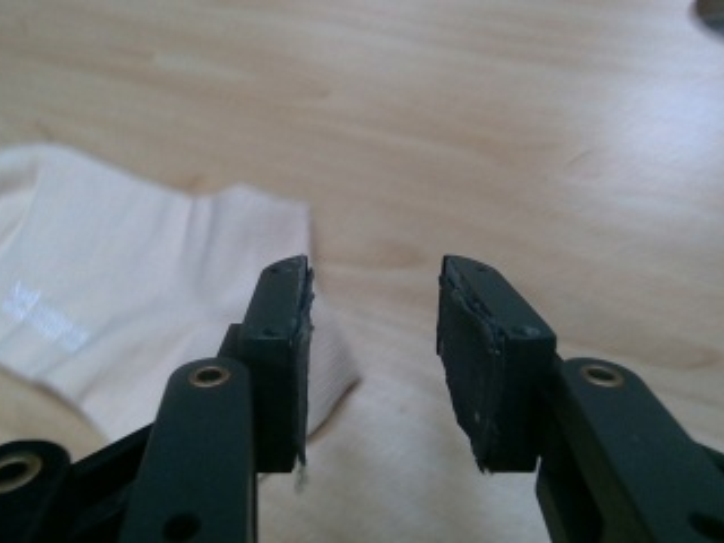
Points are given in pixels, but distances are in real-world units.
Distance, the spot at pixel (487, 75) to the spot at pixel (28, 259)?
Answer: 19.8 cm
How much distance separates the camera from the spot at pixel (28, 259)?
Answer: 18.0 cm
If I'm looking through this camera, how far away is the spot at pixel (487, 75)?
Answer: 20.8 cm
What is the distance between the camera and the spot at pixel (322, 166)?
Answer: 19.0 cm
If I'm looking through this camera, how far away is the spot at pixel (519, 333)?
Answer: 7.0 cm
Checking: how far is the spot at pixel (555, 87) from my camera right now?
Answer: 20.0 cm
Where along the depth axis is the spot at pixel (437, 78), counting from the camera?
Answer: 21.1 cm
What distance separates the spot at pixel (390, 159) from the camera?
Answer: 18.8 cm
